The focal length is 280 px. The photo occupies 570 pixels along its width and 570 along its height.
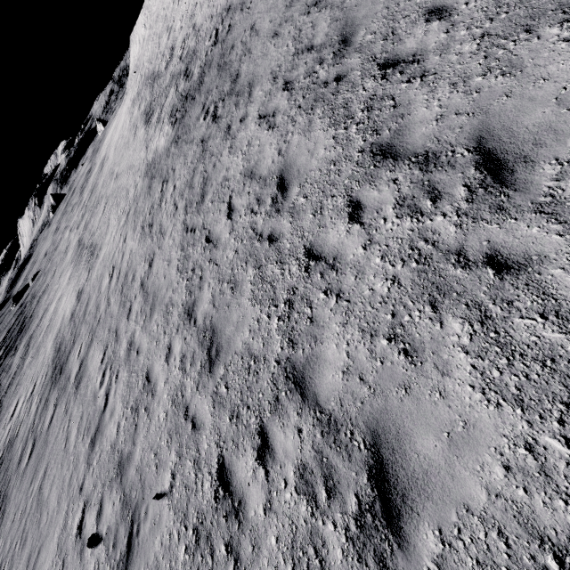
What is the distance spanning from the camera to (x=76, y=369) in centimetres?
1271

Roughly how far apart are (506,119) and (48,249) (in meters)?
79.4

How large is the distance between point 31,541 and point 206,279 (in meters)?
10.6

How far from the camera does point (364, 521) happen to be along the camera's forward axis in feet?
10.5

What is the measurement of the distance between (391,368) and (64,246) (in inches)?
1948

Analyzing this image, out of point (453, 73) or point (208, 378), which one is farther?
point (208, 378)

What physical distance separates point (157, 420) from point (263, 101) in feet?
31.5

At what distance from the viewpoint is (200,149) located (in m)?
11.4

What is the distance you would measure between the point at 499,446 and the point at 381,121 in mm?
5192

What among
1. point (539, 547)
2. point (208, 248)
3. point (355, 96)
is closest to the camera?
point (539, 547)

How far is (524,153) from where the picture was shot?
136 inches

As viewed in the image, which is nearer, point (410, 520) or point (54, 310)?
point (410, 520)

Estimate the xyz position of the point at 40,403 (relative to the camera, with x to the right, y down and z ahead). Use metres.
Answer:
(-12.77, 6.17, 14.89)

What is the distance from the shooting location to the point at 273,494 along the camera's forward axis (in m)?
4.05

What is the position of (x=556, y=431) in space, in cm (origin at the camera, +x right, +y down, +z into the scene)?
(237, 128, 249)

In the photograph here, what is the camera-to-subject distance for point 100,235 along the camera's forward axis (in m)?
20.4

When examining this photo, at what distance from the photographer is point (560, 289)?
2797 millimetres

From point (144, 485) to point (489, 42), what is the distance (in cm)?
1024

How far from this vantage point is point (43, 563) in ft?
26.6

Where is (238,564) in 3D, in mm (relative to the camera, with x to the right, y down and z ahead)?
(-663, 3961, 4043)

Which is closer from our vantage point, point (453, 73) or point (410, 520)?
point (410, 520)

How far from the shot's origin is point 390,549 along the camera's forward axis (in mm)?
2961

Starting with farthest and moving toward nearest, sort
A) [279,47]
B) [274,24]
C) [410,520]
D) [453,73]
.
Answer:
[274,24]
[279,47]
[453,73]
[410,520]
